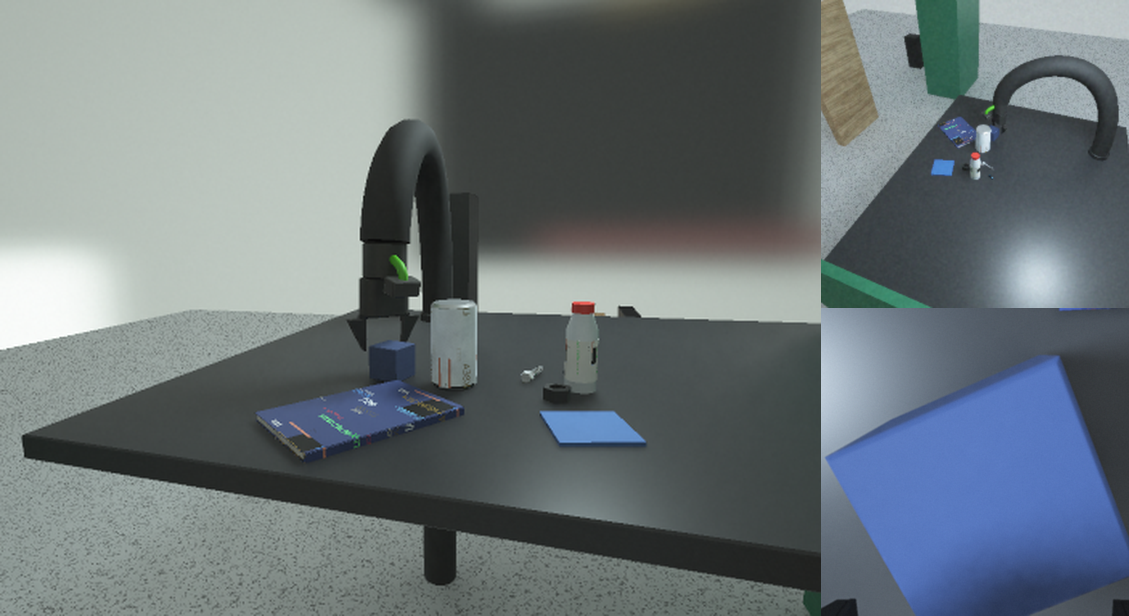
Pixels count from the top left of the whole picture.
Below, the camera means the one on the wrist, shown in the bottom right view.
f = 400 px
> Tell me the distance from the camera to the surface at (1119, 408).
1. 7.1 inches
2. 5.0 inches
2
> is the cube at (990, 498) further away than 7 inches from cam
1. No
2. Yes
1
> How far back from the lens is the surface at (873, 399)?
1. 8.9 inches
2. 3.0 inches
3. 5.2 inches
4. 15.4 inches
3
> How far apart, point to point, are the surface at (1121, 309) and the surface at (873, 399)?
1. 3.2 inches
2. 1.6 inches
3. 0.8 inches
1
